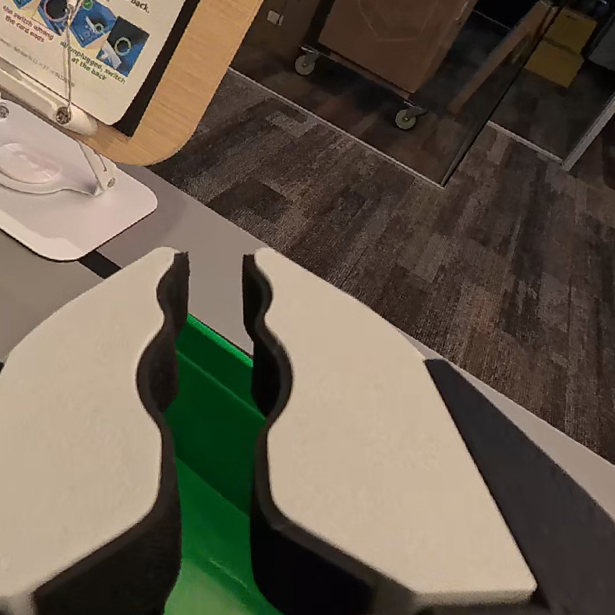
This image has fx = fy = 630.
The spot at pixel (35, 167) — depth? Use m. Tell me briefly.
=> Relative to the camera, the spot at pixel (35, 167) sits at a depth of 0.560 meters.
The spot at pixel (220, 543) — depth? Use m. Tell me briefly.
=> Relative to the camera, the spot at pixel (220, 543) sits at a depth of 0.391 meters.
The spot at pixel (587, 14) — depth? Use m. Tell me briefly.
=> Relative to the camera, the spot at pixel (587, 14) sits at a depth of 4.276 meters.
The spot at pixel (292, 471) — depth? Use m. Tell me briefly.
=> Relative to the camera, the spot at pixel (292, 471) sits at a depth of 0.079 meters.
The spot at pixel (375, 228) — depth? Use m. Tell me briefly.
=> Relative to the camera, the spot at pixel (375, 228) sits at a depth of 2.366 meters.
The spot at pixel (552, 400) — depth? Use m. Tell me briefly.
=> Relative to the camera, the spot at pixel (552, 400) sits at a depth of 2.021 meters.
